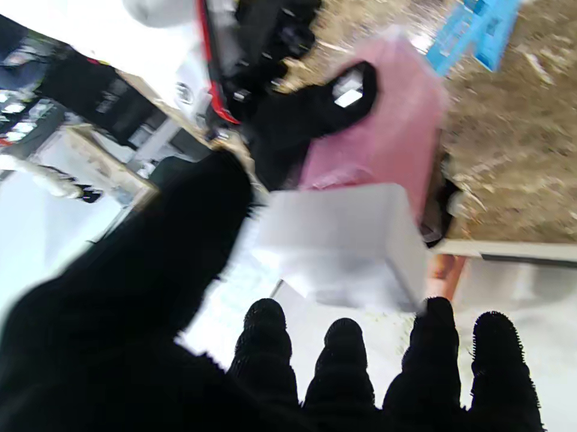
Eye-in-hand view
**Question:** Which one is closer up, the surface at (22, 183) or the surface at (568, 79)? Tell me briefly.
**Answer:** The surface at (568, 79).

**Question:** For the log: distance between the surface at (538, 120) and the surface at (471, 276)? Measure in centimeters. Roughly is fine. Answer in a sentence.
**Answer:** It's about 43 cm.

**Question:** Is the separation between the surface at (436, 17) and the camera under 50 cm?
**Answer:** Yes

